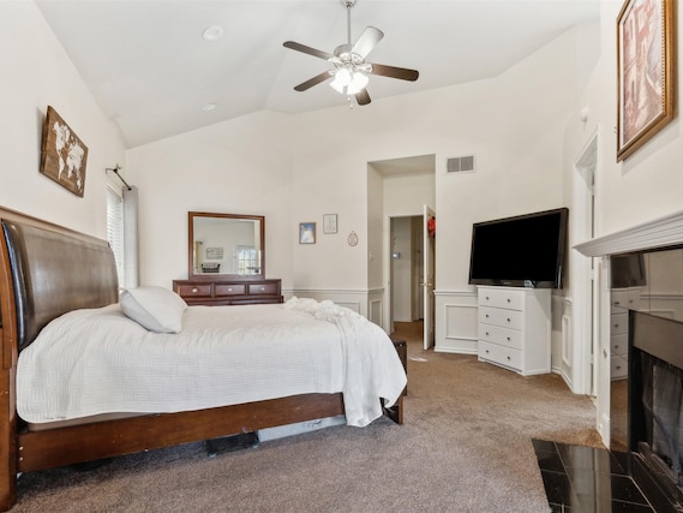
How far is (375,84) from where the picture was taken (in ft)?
15.3

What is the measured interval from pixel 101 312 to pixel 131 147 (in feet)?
10.7

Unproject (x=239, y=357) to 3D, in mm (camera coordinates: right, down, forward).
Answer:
(-542, 538, 1948)

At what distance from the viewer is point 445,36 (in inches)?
144

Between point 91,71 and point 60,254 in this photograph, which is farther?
point 91,71

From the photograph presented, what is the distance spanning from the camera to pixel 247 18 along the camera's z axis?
2.99 meters

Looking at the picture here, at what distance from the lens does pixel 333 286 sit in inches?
208

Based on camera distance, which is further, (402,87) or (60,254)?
(402,87)

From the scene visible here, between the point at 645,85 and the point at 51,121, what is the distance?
126 inches

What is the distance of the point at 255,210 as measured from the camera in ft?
17.3

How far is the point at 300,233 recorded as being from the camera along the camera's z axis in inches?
214

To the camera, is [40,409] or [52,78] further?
[52,78]

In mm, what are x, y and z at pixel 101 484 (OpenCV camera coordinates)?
(-1170, 1113, 1802)

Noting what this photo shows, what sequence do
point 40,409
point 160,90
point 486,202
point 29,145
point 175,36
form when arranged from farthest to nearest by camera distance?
point 486,202
point 160,90
point 175,36
point 29,145
point 40,409

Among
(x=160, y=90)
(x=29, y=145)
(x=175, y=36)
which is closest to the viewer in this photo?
(x=29, y=145)

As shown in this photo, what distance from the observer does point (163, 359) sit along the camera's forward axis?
184 cm

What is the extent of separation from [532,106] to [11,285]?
187 inches

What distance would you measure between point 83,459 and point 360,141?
15.0 feet

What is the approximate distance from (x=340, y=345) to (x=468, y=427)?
107 cm

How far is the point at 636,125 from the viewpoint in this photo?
5.48ft

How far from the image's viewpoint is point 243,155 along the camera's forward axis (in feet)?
17.1

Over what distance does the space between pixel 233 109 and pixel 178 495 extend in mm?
4436

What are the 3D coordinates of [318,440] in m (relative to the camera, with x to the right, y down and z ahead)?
(-0.14, 1.12, 2.22)
